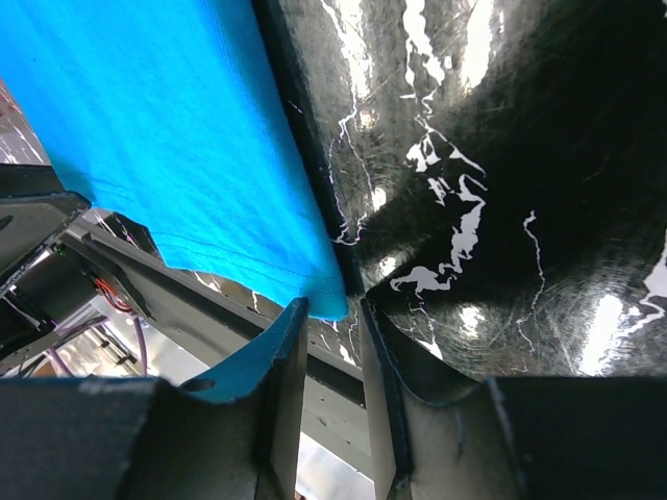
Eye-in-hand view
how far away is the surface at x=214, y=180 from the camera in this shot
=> Somewhere near 141 mm.
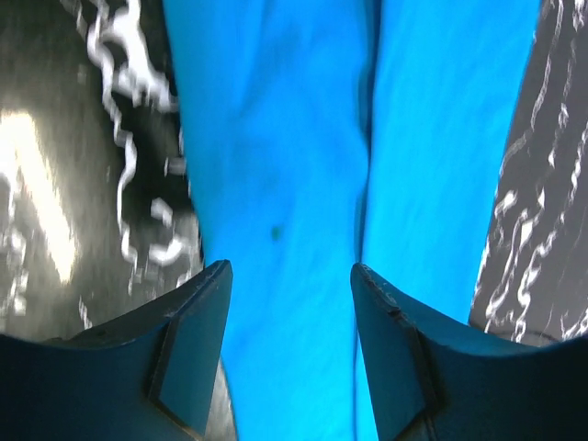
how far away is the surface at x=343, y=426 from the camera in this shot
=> Somewhere near 298 mm.
